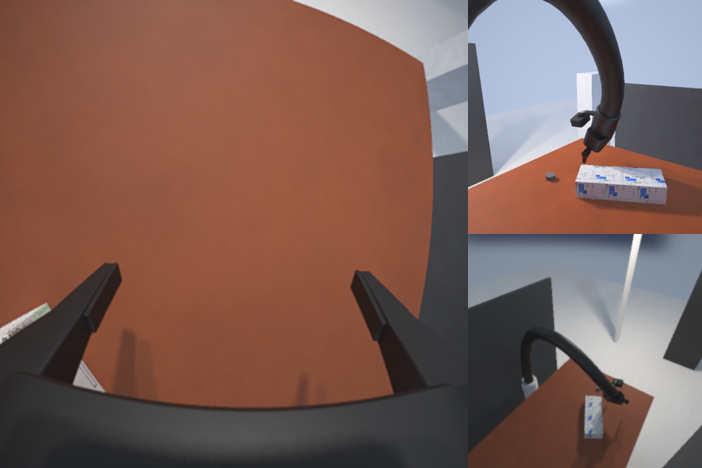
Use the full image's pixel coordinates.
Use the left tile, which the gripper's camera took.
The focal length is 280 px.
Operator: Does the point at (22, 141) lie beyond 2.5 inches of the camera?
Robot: yes
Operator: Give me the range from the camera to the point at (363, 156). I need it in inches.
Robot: 6.2
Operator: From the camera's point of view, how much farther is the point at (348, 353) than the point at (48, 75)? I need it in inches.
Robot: 2.1
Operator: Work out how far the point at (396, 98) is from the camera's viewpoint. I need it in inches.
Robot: 6.5
